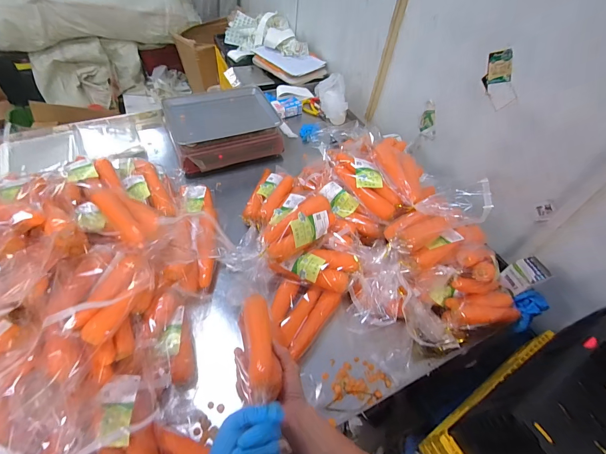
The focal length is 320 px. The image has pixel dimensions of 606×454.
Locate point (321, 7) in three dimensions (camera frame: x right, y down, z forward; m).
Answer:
(0.078, -0.942, 1.361)

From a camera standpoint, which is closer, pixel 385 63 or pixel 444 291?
pixel 444 291

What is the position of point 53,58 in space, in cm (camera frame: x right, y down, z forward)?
(-141.9, -96.0, 178.9)

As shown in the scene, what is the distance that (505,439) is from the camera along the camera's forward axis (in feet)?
1.58

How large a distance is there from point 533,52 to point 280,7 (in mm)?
1383

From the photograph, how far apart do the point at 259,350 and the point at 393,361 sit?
1.079 feet

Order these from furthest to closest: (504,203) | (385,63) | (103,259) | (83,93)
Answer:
(83,93) > (385,63) > (504,203) > (103,259)

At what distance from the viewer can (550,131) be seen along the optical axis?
71.2 centimetres

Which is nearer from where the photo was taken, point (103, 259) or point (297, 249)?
point (103, 259)

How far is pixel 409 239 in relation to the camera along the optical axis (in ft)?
2.03

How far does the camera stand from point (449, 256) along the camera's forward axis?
2.298ft

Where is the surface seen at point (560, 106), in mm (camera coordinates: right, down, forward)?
(550, -257, 680)

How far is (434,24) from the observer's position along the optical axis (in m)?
0.90

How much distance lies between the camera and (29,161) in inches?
36.11

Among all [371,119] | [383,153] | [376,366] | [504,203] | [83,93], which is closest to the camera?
[376,366]

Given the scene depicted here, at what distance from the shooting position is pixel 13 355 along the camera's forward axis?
449mm

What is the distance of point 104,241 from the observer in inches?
23.58

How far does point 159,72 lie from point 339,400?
2341 mm

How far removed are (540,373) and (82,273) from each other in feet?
3.00

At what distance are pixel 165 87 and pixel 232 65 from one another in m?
0.78

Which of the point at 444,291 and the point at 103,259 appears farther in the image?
the point at 444,291

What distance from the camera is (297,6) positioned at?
1.54 metres

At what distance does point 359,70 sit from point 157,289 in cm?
109.4
